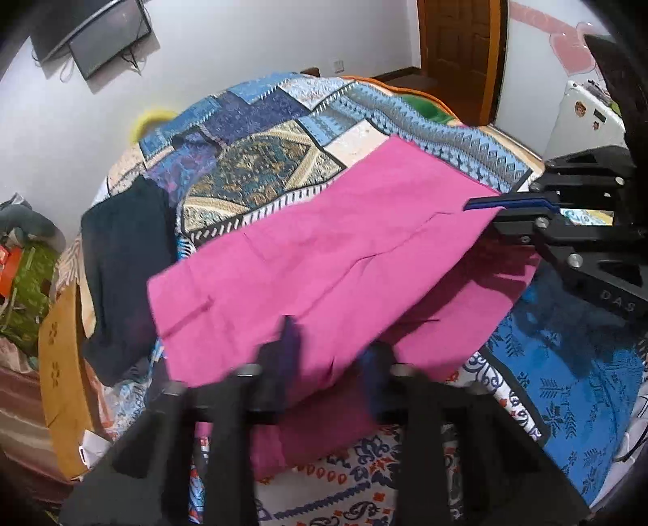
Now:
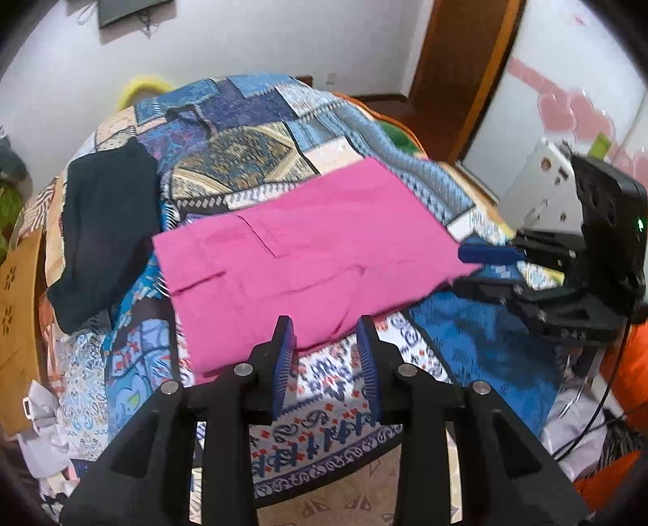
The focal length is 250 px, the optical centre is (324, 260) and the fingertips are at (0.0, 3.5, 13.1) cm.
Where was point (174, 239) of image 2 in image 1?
[169, 278]
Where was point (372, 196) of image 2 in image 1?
[407, 182]
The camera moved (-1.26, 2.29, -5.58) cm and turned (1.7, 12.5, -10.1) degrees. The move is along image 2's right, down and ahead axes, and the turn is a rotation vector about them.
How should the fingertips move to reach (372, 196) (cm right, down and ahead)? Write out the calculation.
Same point in image 1: (407, 182)
Lens distortion: too large to triangulate
Depth ≈ 32.8 cm
Right of the camera ≈ 6.5 cm
Down from the camera ≈ -8.7 cm
Offset = (right, down, depth) − fingertips = (6.5, -8.7, 32.8) − (0.0, 3.5, 13.1) = (6.5, -12.2, 19.7) cm
Would the fingertips close on that exact spot? no
